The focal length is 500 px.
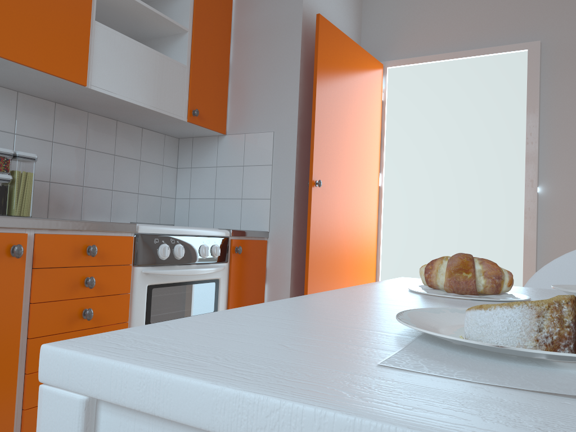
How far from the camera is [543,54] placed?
9.63 ft

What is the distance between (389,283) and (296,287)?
1.86 meters

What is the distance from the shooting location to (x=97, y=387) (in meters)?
0.28

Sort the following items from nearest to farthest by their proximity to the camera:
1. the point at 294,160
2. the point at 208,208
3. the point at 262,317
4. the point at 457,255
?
the point at 262,317 → the point at 457,255 → the point at 294,160 → the point at 208,208

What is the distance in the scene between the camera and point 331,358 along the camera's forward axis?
304 millimetres

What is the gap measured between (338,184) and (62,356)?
2.59 metres

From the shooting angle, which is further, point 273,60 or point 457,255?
point 273,60

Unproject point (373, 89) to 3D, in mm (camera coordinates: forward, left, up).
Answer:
(3228, -652, 782)

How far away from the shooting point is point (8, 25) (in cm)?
174

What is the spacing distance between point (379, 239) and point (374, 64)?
1139 mm

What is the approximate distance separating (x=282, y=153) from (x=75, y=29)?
3.88 ft

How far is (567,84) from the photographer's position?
113 inches

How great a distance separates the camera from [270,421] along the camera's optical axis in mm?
225

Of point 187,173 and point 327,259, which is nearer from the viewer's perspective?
point 327,259

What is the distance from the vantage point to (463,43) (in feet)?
10.4

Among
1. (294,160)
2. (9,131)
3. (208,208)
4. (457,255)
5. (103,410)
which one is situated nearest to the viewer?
(103,410)

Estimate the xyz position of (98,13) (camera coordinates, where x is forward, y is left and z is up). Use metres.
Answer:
(2.43, 0.85, 0.96)

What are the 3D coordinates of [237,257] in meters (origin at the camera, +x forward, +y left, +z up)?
(2.44, 0.18, -0.23)

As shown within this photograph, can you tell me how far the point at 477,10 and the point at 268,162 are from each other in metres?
1.69

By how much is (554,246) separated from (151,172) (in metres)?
2.34

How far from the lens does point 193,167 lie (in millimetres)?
2997

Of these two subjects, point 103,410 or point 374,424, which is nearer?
point 374,424

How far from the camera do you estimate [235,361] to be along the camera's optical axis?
0.94 feet
